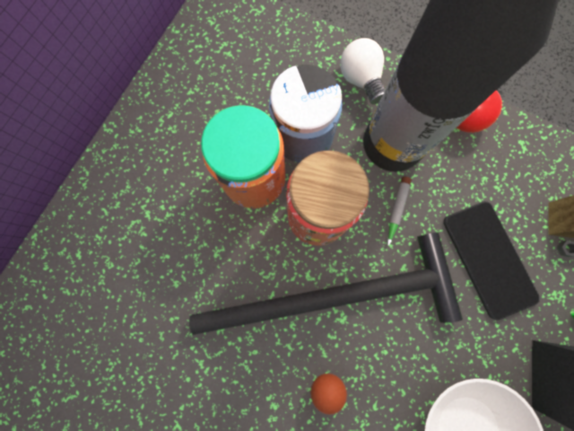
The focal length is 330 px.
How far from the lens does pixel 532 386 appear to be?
1.332 feet

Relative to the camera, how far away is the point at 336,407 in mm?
370

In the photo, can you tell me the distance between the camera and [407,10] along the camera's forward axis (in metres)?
1.322

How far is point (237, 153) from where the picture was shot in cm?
33.3

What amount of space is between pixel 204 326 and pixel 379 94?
14.71 inches

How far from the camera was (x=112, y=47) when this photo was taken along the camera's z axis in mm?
462

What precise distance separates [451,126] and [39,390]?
574 mm

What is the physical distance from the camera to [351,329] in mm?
423

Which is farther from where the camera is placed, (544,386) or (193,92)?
(193,92)

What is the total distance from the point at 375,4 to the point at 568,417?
1.447 metres

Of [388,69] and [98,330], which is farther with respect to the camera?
[388,69]

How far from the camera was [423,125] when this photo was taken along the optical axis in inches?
12.85

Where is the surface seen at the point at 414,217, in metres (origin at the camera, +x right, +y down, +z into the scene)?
(0.174, 0.003, 0.449)

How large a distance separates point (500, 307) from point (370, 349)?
0.565ft

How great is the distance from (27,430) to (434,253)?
551 mm

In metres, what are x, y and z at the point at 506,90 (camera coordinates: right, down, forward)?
(0.833, -0.475, 1.251)

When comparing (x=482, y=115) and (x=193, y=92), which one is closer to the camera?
(x=482, y=115)

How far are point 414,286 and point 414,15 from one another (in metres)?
1.317

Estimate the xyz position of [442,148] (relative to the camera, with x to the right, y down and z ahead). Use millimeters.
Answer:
(221, -95, 467)

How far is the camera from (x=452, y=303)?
1.319 feet

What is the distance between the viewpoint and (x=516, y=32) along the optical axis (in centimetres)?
21.5
